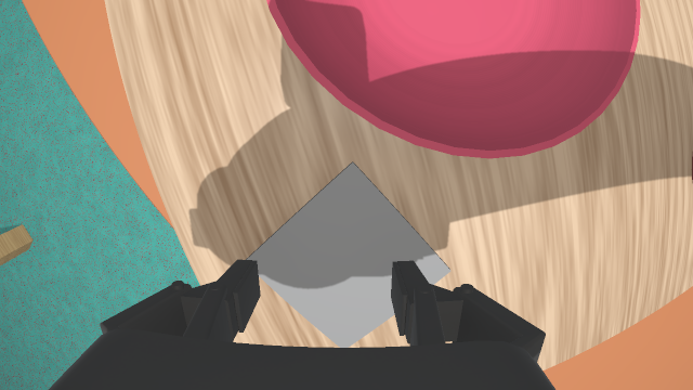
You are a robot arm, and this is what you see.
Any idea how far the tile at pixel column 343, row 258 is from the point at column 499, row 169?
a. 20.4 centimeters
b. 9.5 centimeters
b

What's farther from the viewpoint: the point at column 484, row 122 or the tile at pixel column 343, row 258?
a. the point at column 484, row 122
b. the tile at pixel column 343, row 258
b

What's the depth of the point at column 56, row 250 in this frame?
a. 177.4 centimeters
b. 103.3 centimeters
b

